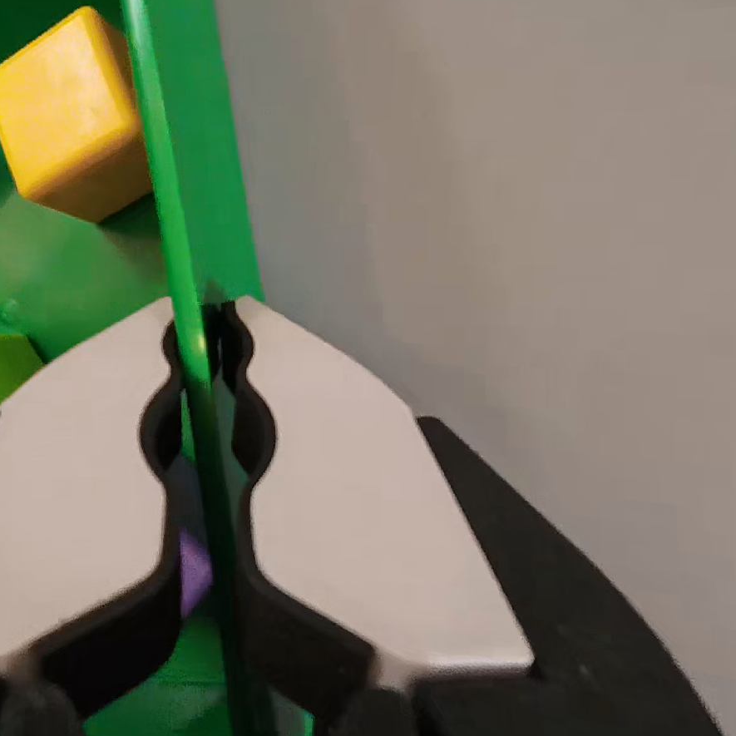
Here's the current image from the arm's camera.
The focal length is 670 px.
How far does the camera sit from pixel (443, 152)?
20.2cm
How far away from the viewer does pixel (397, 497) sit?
8.7cm
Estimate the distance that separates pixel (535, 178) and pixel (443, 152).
2.6cm
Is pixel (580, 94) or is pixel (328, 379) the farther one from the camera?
pixel (580, 94)
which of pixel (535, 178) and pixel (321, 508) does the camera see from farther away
pixel (535, 178)
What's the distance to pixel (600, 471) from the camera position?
19.9cm
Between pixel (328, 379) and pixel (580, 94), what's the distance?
13.4cm
